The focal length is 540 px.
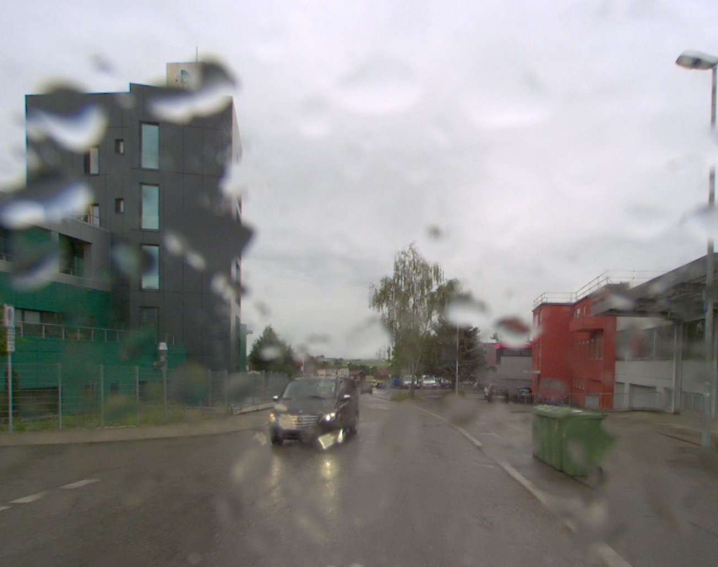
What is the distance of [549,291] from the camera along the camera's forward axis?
51.3 meters

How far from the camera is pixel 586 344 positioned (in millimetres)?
44374

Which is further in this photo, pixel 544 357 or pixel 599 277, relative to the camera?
pixel 544 357

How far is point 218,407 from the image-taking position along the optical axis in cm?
2470

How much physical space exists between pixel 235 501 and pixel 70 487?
3.28 meters

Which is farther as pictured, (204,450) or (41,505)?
(204,450)

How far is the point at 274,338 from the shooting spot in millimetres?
68103

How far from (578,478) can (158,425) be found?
1589 centimetres

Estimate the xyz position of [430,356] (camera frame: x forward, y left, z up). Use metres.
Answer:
(50.63, -6.91, -6.93)

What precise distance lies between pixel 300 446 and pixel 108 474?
202 inches

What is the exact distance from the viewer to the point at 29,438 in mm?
15752

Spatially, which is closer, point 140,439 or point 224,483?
point 224,483

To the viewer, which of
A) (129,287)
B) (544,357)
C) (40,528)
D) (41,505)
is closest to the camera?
(40,528)

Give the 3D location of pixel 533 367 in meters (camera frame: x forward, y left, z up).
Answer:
(57.23, -19.40, -9.06)

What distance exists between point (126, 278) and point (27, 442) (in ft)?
86.1

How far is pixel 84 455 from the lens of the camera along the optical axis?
12810 millimetres

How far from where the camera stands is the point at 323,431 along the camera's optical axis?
46.9 ft

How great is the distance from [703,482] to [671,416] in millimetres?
19164

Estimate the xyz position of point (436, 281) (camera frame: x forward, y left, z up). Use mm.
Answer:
(50877, -7427, 145)

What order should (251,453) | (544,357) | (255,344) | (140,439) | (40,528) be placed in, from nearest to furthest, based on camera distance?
(40,528) → (251,453) → (140,439) → (544,357) → (255,344)

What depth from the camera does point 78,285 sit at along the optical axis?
37109mm

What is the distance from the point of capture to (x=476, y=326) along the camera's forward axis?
1969 inches

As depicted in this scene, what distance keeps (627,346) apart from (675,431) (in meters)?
21.2
